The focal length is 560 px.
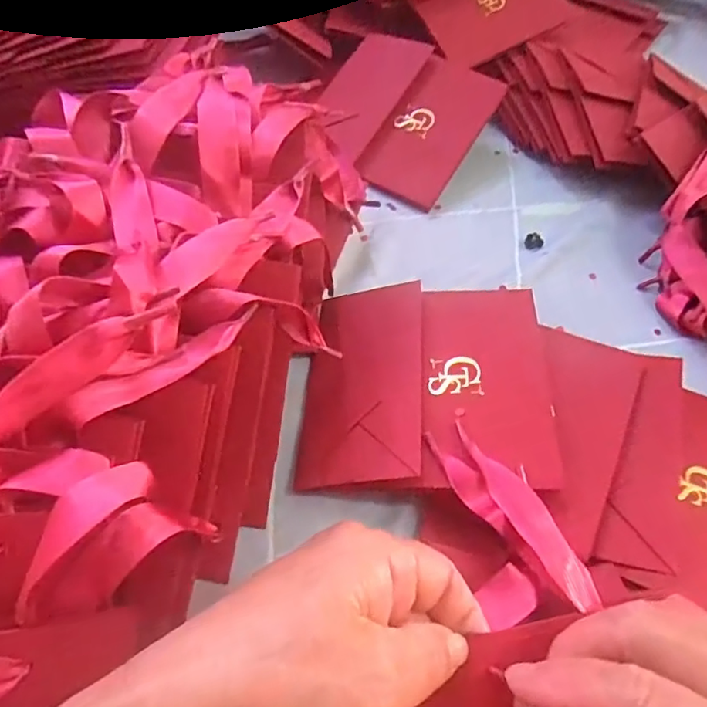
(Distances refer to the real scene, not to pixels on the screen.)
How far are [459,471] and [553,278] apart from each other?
0.200m

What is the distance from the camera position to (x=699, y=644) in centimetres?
17.3

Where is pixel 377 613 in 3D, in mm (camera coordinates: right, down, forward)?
(8, 83, 179)

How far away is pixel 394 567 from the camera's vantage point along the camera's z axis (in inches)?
7.50

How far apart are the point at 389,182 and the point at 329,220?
3.86 inches

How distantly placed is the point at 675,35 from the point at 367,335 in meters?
0.649

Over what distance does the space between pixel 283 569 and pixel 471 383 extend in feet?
0.576

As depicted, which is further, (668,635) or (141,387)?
(141,387)

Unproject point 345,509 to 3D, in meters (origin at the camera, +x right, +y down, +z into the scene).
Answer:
(-0.004, 0.085, 0.305)

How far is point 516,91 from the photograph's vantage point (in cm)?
51.4

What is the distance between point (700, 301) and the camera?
38.8cm

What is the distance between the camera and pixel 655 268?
1.400 feet

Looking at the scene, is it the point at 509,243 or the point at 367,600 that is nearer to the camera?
the point at 367,600

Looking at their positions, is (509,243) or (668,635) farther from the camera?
(509,243)

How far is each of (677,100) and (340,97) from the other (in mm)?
292

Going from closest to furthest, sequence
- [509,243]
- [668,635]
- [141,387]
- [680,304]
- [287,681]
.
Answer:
1. [287,681]
2. [668,635]
3. [141,387]
4. [680,304]
5. [509,243]

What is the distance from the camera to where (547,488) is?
0.905 feet

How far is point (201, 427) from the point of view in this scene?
0.251 m

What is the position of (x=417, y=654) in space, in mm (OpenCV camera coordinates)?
(20, 94, 176)

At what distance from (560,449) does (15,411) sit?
25.4 cm

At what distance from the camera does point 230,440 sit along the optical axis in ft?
0.886

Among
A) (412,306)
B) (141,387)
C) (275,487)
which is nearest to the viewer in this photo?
(141,387)

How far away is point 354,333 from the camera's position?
0.353m
